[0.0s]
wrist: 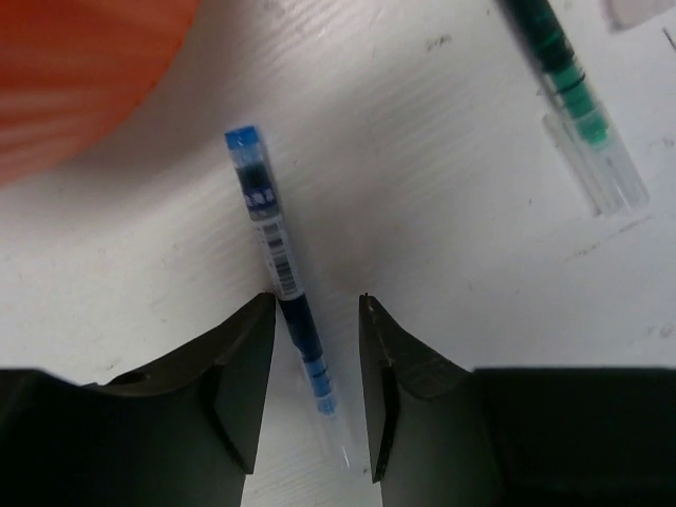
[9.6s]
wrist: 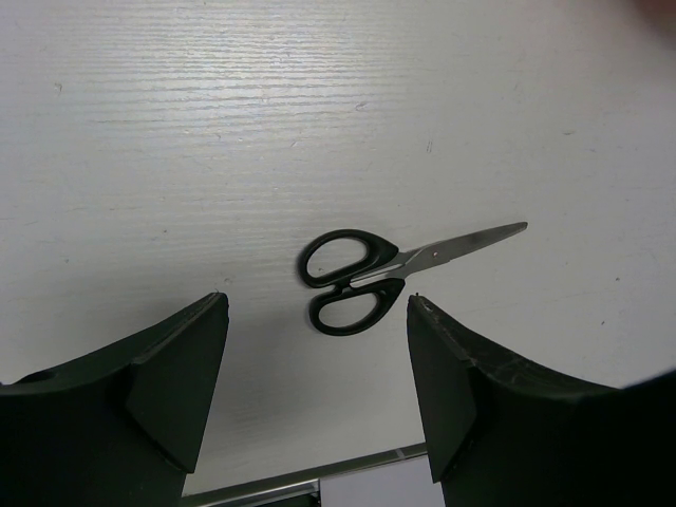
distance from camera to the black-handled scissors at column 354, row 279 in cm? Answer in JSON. {"result_cm": 24.9}
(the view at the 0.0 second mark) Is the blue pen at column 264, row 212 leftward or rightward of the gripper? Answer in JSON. {"result": "left"}
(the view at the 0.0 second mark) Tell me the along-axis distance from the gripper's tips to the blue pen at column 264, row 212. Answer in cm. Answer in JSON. {"result_cm": 1.5}
